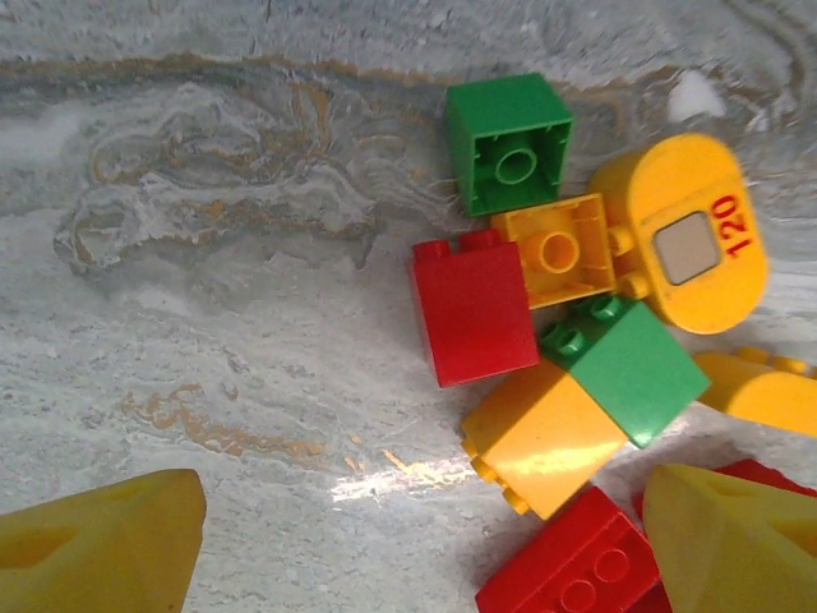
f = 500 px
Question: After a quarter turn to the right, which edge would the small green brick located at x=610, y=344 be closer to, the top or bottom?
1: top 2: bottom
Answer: 2

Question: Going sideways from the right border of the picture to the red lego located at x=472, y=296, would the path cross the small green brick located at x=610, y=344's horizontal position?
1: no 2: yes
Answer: 2

